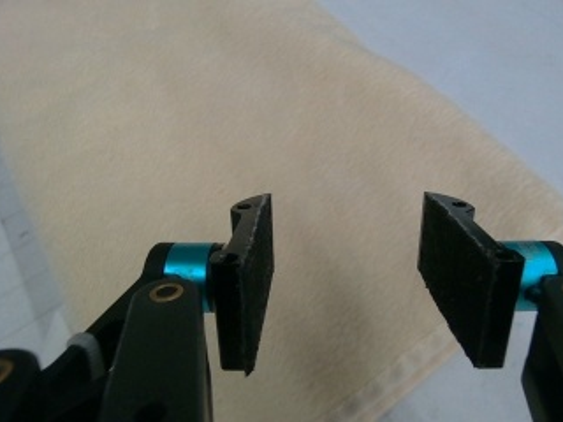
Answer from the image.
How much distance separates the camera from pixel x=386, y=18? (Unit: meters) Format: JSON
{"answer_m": 0.248}
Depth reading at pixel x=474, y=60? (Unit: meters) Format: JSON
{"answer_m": 0.223}
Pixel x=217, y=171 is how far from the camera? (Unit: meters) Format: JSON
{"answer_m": 0.196}
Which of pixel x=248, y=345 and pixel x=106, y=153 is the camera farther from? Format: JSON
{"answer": "pixel x=106, y=153"}
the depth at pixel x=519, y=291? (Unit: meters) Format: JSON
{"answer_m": 0.070}
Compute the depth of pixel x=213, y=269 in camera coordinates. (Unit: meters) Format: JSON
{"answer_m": 0.073}
